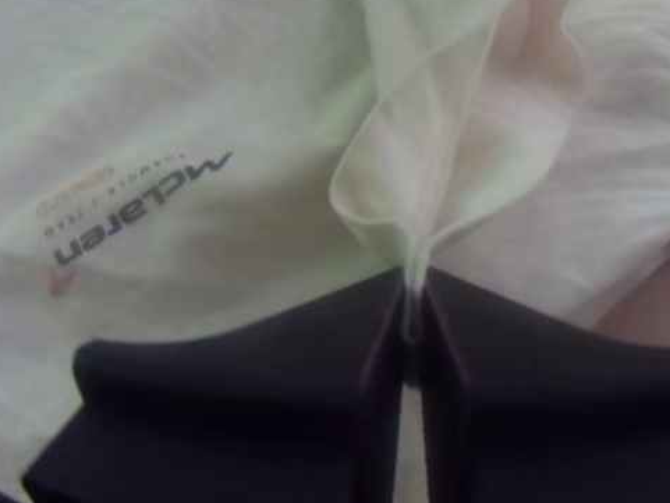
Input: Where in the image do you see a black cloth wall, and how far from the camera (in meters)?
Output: I can't find the black cloth wall in this picture.
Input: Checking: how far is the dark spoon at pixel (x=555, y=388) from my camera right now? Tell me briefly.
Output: This image doesn't seem to have a dark spoon in it.
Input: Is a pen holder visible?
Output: no
